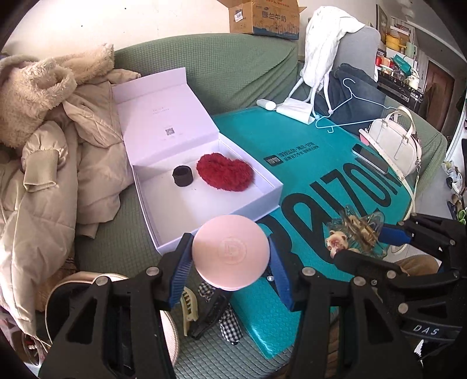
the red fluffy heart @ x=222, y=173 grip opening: 72mm
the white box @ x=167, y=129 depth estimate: 455mm
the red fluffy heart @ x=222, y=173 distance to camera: 387mm
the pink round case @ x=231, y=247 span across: 48mm
